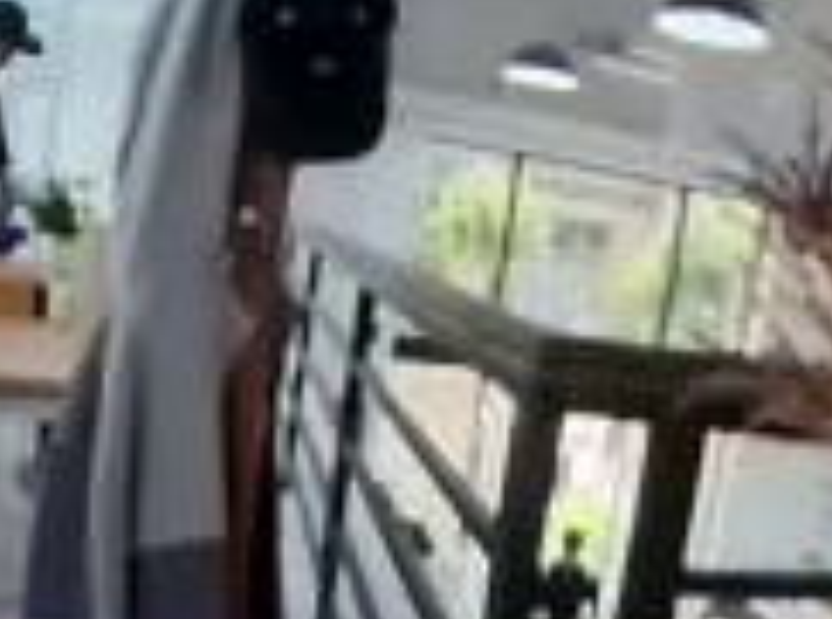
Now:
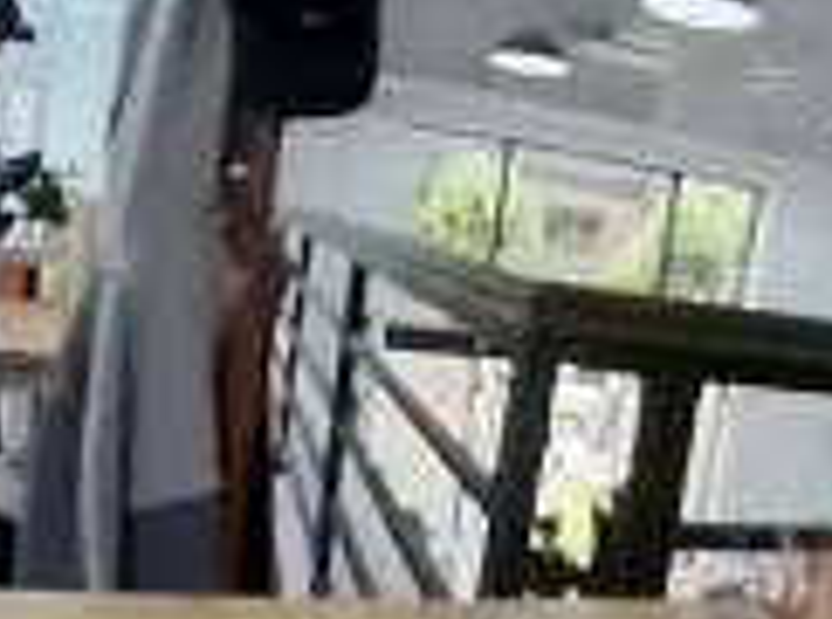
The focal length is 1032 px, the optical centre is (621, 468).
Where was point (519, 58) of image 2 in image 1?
[529, 72]
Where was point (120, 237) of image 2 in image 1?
[129, 276]
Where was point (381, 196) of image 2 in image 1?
[391, 209]
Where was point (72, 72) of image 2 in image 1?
[82, 80]
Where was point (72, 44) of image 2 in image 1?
[82, 51]
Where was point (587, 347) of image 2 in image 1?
[593, 397]
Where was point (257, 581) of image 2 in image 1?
out of view
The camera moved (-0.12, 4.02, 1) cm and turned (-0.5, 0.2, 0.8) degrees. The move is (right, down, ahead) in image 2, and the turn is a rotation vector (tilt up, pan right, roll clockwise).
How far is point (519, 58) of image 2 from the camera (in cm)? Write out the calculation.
In image 1: (529, 72)
Lens distortion: too large to triangulate
Estimated depth ≈ 644.2 cm
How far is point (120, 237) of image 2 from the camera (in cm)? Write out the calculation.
In image 1: (129, 276)
Lens distortion: too large to triangulate
Estimated depth ≈ 96.2 cm
